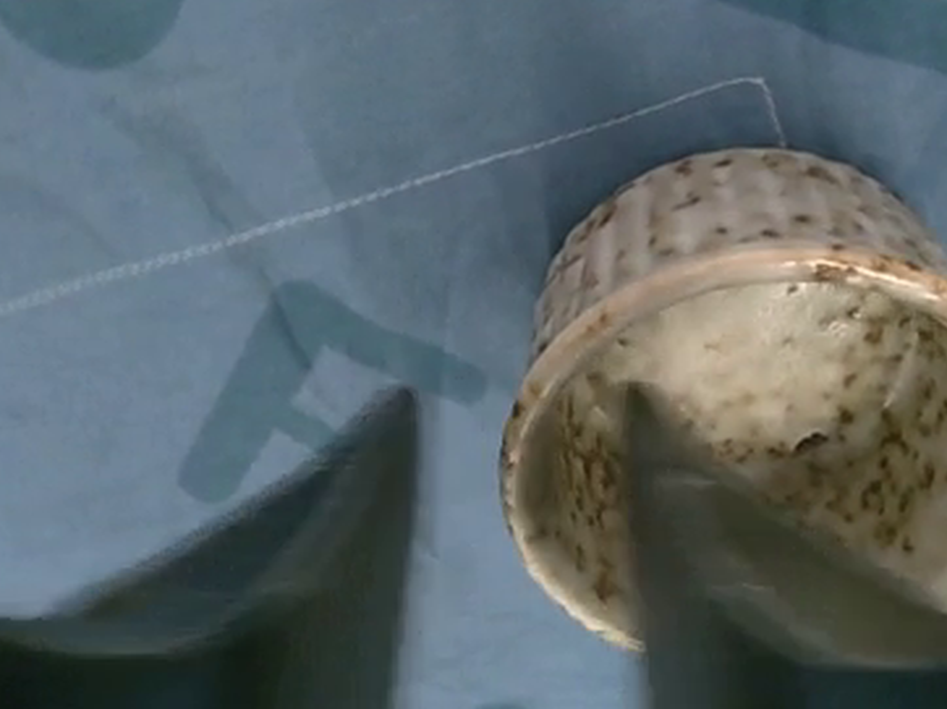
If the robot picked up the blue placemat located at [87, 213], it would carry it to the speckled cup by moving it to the right in the frame.
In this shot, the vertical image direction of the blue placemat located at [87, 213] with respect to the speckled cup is up.
